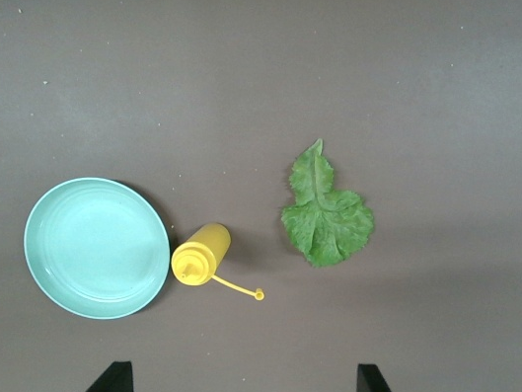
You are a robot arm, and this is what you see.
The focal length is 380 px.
### Tell me whether the jaws would still fall short of the lettuce leaf once pushed 20 centimetres along their axis.
Yes.

### pointing at the lettuce leaf: required horizontal and vertical move
A rough figure will do. Write numbers in words.
Right by nine centimetres and up by five centimetres.

